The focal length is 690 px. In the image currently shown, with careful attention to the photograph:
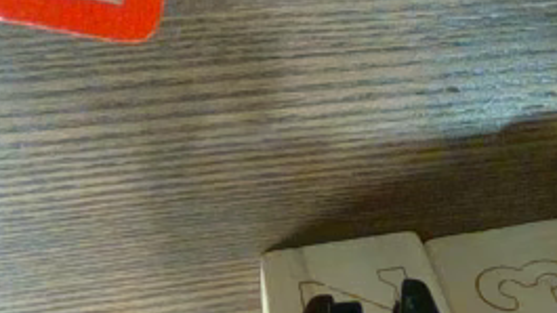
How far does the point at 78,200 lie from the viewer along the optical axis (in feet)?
0.378

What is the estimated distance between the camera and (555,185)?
4.95 inches

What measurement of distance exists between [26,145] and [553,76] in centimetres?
8.5

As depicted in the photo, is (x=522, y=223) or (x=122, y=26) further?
(x=522, y=223)

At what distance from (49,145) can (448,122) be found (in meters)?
0.064

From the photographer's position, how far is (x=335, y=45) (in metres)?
0.103

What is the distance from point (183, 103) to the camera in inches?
4.19

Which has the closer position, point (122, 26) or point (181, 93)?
point (122, 26)

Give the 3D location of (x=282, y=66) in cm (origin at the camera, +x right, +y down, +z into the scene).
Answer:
(0.1, -1.4, 10.4)

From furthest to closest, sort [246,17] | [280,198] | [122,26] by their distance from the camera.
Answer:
[280,198], [246,17], [122,26]

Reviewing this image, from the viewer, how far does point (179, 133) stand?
0.110 meters

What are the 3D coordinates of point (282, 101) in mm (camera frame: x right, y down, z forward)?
(1, -9, 108)

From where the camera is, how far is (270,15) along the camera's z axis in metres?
0.099

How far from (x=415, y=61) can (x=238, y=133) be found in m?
0.030

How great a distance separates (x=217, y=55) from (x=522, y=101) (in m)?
0.052

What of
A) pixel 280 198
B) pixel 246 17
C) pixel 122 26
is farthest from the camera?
pixel 280 198

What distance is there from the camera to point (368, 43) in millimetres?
104

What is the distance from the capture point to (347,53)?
0.104m

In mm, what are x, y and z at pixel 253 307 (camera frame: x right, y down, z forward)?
(-4, 29, 135)

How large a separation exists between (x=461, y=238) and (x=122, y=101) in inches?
2.62

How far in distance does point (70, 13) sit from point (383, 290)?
74 millimetres

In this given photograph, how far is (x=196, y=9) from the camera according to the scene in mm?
98
